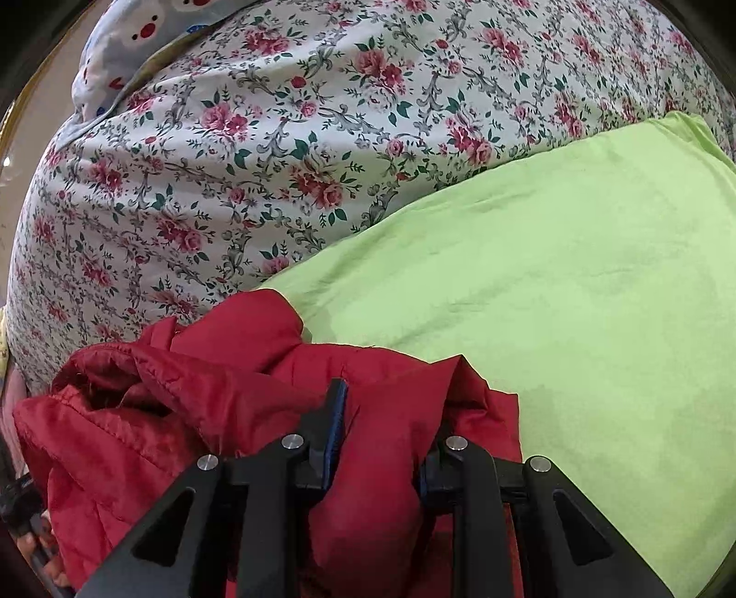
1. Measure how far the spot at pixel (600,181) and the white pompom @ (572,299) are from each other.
White pompom not visible
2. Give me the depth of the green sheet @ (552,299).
Approximately 14.8 cm
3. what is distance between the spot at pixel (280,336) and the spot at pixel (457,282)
Approximately 12.6 cm
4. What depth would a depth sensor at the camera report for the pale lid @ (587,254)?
No pale lid visible
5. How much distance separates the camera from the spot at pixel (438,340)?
Approximately 16.8 cm
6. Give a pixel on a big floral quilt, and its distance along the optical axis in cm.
(275,161), 20.0 cm
